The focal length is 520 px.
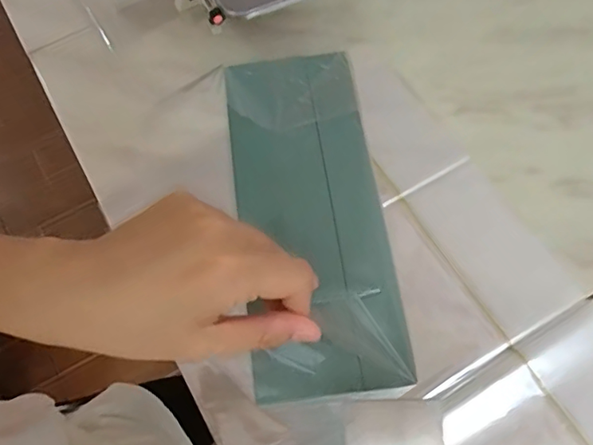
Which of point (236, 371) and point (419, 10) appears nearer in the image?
point (236, 371)

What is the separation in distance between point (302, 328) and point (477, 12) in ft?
2.475

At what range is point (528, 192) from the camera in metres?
0.731

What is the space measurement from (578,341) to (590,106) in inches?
14.23

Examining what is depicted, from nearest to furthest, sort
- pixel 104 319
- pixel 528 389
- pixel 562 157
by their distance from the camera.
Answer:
pixel 104 319, pixel 528 389, pixel 562 157

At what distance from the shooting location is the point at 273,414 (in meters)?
0.624

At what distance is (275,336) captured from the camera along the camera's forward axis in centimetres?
25.3

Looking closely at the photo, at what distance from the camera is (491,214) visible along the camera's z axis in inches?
28.41

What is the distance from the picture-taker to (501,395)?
625 mm

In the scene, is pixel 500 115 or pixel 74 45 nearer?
pixel 500 115

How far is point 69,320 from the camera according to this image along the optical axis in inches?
9.31

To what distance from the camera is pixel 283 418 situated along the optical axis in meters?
0.621

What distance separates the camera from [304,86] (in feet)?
1.221

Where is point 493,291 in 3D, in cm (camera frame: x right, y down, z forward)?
(25.6, 8.9, 67.6)

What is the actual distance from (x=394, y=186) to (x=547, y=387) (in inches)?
12.43

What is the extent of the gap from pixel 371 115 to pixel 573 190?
0.301 meters

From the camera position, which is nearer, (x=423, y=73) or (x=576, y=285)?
(x=576, y=285)

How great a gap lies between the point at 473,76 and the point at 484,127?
91mm

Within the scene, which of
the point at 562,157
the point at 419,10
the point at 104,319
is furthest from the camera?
the point at 419,10

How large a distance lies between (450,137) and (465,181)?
0.071 meters

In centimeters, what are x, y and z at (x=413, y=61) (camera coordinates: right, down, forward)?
(18.3, -25.2, 81.5)

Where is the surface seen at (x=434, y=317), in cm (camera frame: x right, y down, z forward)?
(17.2, 11.9, 64.9)

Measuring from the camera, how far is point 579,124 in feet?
2.521
